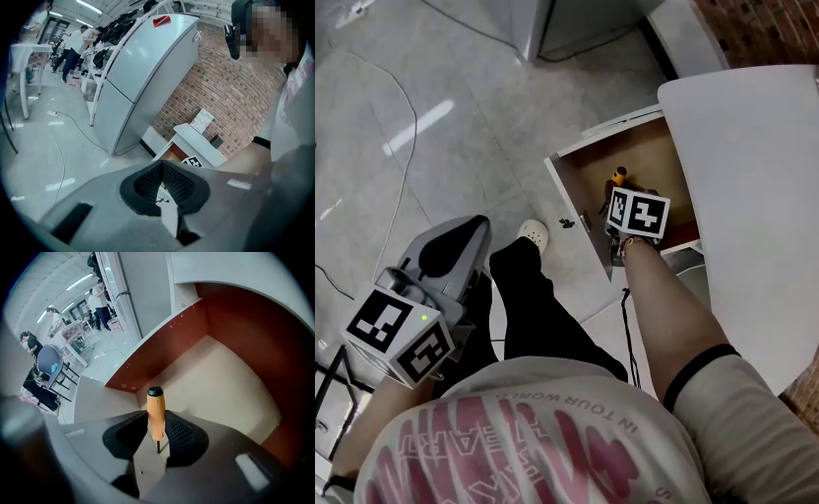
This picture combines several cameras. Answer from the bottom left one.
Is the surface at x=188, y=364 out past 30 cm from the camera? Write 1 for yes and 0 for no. 0
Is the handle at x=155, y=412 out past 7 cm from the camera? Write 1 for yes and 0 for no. 1
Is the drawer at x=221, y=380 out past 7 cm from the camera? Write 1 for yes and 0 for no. 1
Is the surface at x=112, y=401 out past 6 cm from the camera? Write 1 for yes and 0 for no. 1
